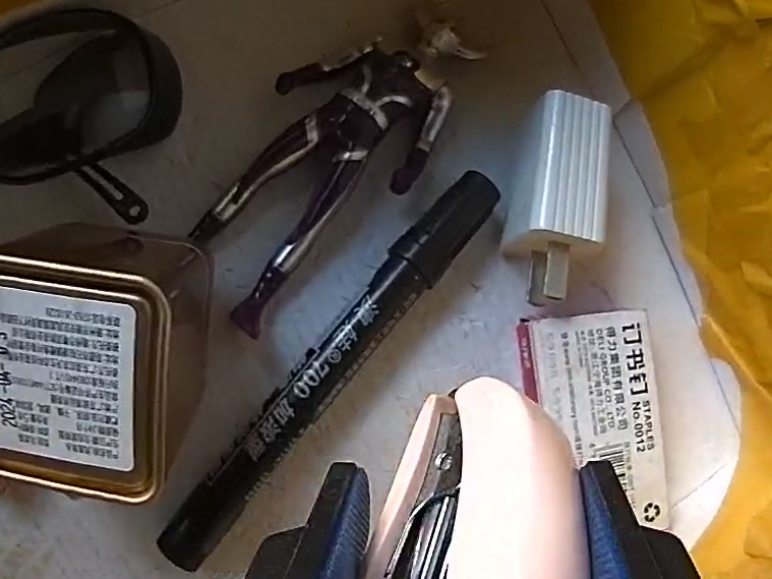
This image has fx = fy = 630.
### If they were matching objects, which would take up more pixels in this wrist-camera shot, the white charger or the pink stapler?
The pink stapler

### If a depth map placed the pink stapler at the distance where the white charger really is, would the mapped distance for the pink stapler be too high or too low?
Too high

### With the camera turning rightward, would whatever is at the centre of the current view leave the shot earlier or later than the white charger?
Earlier

